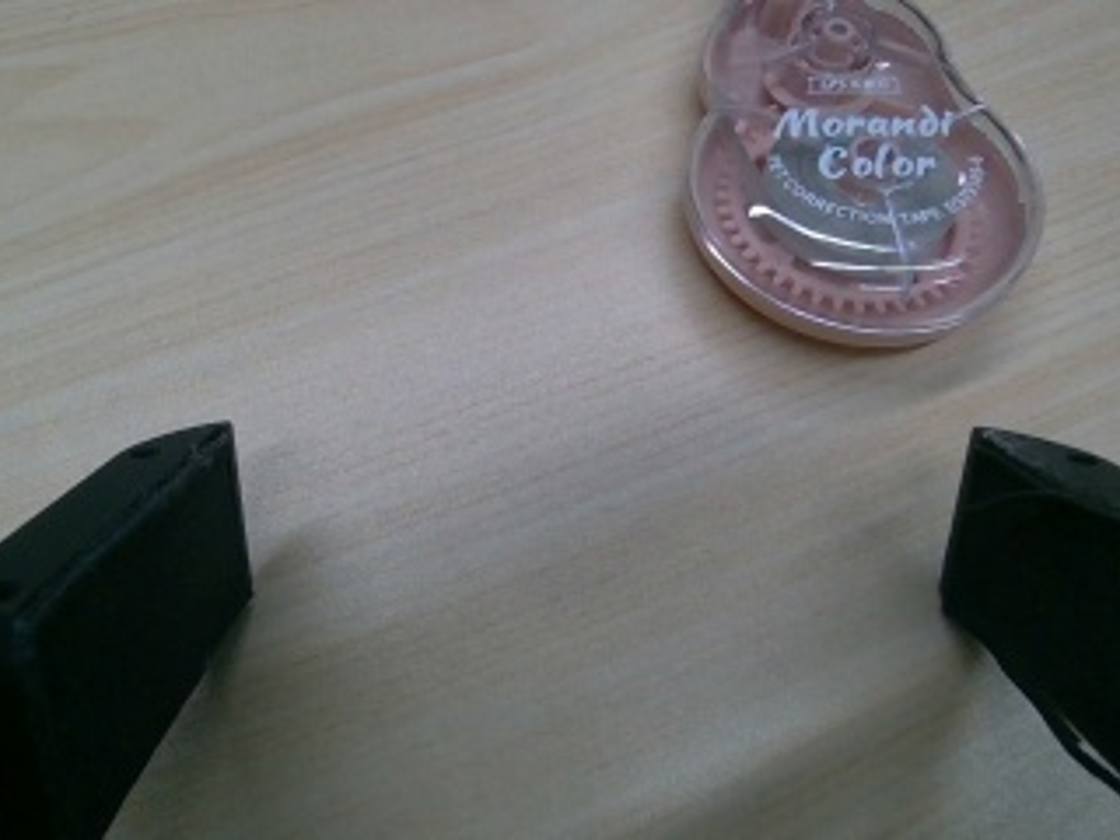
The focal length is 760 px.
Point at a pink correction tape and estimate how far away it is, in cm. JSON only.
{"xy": [866, 208], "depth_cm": 10.9}
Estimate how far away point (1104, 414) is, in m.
0.11
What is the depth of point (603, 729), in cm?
9.2
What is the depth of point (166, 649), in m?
0.07
